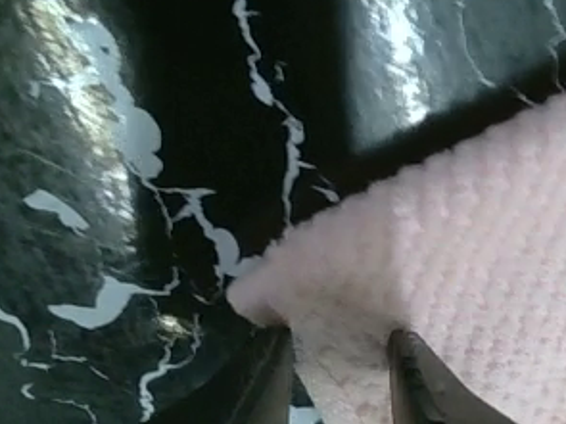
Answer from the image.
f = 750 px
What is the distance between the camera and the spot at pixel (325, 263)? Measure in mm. 139 millimeters.
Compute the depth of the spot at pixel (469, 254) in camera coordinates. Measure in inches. 5.5 inches.
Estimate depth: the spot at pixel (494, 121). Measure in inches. 5.2 inches.
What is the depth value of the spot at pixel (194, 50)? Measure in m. 0.125 meters.
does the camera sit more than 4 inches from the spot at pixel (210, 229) Yep.
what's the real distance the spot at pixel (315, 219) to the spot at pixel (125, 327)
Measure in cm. 4.3 centimeters.
